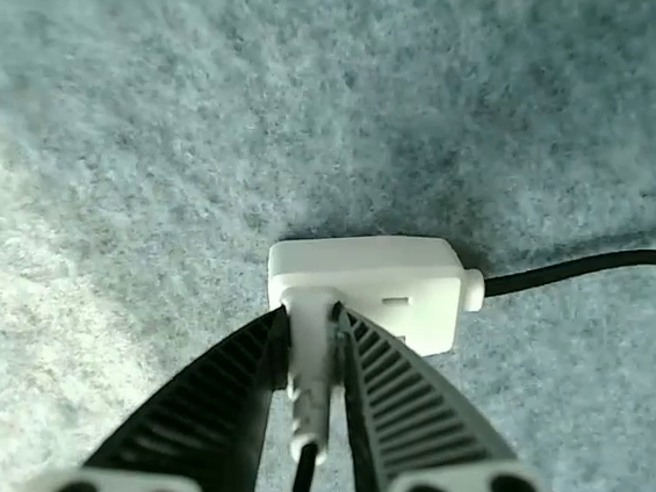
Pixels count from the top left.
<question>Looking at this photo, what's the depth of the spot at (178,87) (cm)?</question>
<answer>10.8 centimetres</answer>
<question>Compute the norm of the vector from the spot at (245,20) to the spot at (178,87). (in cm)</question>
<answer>1.9 centimetres</answer>
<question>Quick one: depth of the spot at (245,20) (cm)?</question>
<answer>10.4 centimetres</answer>
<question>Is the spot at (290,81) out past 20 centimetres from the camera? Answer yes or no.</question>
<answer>no</answer>
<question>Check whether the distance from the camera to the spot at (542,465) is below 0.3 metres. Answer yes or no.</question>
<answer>yes</answer>
